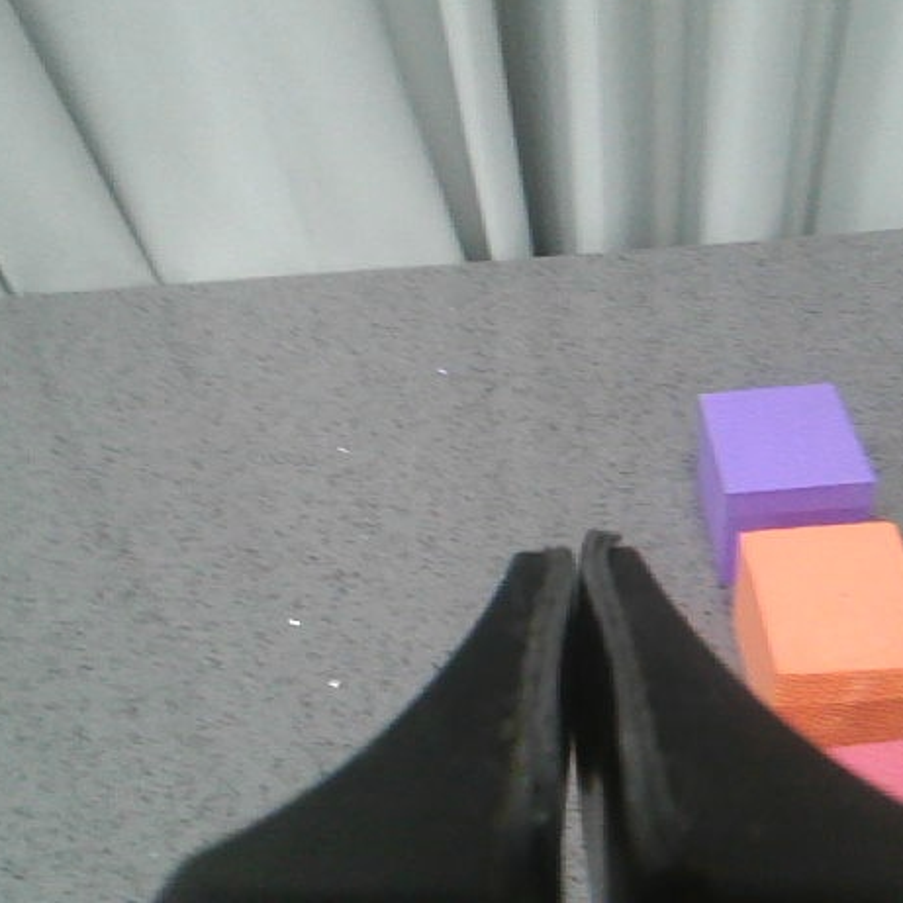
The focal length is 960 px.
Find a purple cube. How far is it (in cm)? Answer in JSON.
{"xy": [782, 463], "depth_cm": 39.8}
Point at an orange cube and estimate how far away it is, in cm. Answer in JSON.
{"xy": [839, 637], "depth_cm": 33.3}
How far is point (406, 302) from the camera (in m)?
0.60
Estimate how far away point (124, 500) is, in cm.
48.5
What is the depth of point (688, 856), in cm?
5.9
